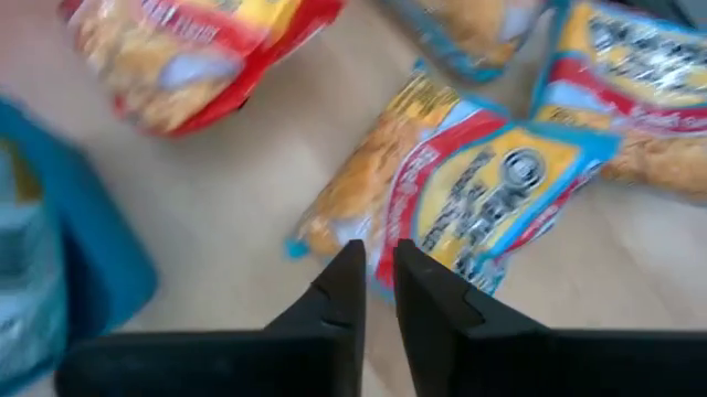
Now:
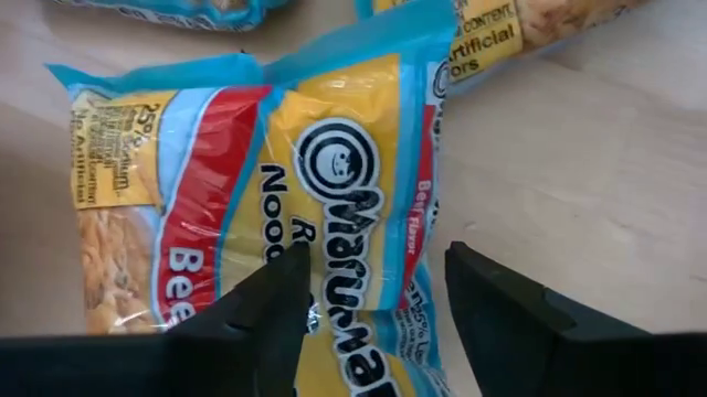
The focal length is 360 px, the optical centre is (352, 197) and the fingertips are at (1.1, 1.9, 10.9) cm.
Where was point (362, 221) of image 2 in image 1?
[509, 205]
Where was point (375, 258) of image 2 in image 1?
[501, 228]
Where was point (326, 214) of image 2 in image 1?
[497, 188]
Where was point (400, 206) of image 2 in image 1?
[532, 211]
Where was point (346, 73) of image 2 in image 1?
[551, 140]
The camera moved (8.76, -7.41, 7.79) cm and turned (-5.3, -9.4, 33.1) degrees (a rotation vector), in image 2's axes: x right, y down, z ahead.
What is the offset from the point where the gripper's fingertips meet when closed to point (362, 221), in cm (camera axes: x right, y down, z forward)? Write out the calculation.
In image 1: (509, 205)
Lens distortion: small
Corrected for the turn = (509, 205) rotated by (5.3, 9.4, -33.1) degrees = (551, 59)
Shift in x = 551 - 362 = 189 px
Pixels from centre = 551 - 352 = 199 px
Depth = (focal length * move right - pixels from centre * move ahead) / shift = (360 * 8.76 - 199 * 7.79) / 189 = (3153.6 - 1550.21) / 189 = 1603.39 / 189 = 8.5 cm
Right of the camera = (x - centre x) * depth / focal length = (362 - 352) * 8.5 / 360 = 0.2 cm
Down from the camera = (y - centre y) * depth / focal length = (221 - 197) * 8.5 / 360 = 0.6 cm
Offset = (right, down, depth) - fingertips = (0.2, 0.6, 8.5) - (1.1, 1.9, 10.9) = (-0.9, -1.3, -2.4) cm
Is that point where the fingertips would close? no
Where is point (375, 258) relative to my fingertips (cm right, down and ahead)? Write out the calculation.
In image 1: (501, 228)
Lens distortion: small
Corrected for the turn = (501, 228) rotated by (5.3, 9.4, -33.1) degrees = (556, 85)
Shift in x = 556 - 375 = 181 px
Pixels from centre = 556 - 352 = 204 px
Depth = (focal length * move right - pixels from centre * move ahead) / shift = (360 * 8.76 - 204 * 7.79) / 181 = (3153.6 - 1589.16) / 181 = 1564.44 / 181 = 8.6 cm
Right of the camera = (x - centre x) * depth / focal length = (375 - 352) * 8.6 / 360 = 0.5 cm
Down from the camera = (y - centre y) * depth / focal length = (258 - 197) * 8.6 / 360 = 1.5 cm
Offset = (right, down, depth) - fingertips = (0.5, 1.5, 8.6) - (1.1, 1.9, 10.9) = (-0.6, -0.4, -2.3) cm
Is that point where the fingertips would close? maybe
